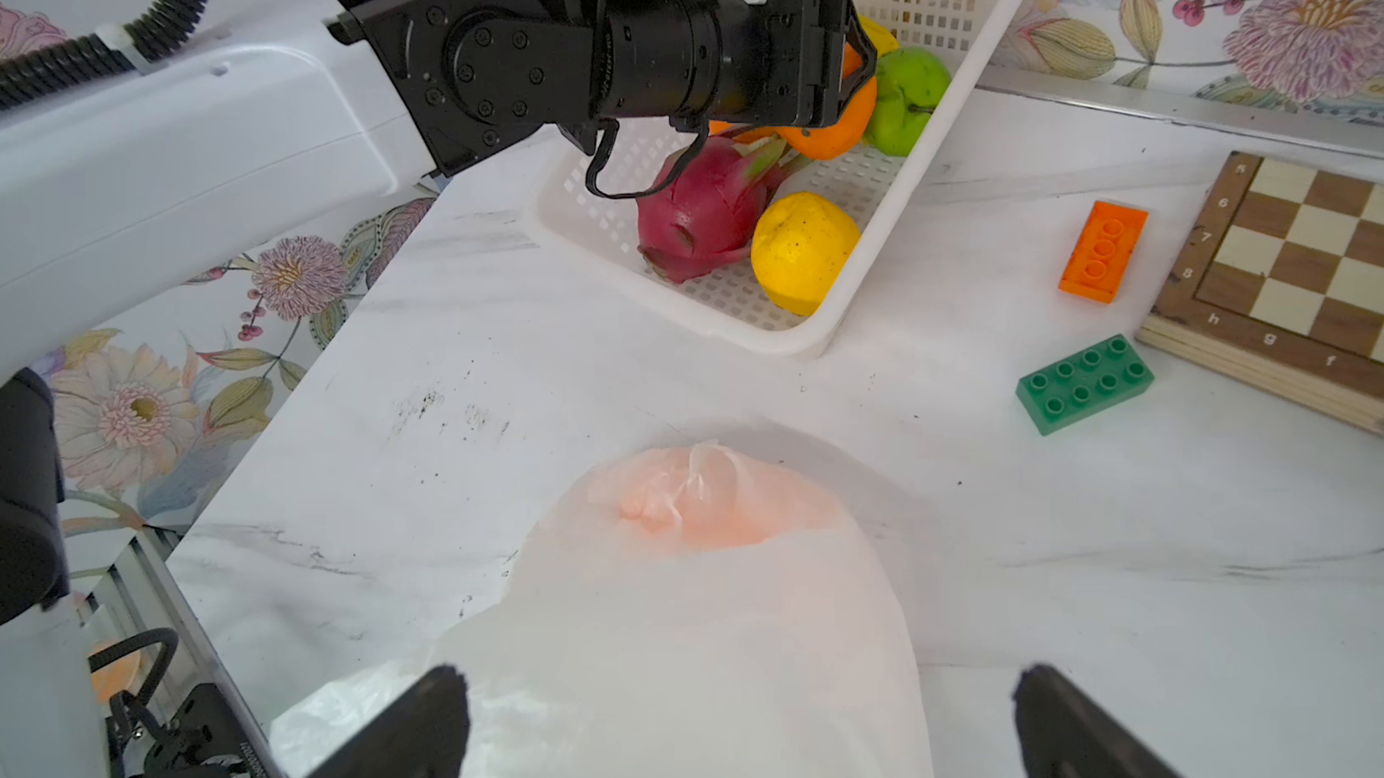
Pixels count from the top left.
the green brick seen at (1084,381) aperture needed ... 35 millimetres.
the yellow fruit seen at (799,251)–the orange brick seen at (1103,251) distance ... 202 millimetres.
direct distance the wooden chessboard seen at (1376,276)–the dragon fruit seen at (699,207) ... 383 millimetres.
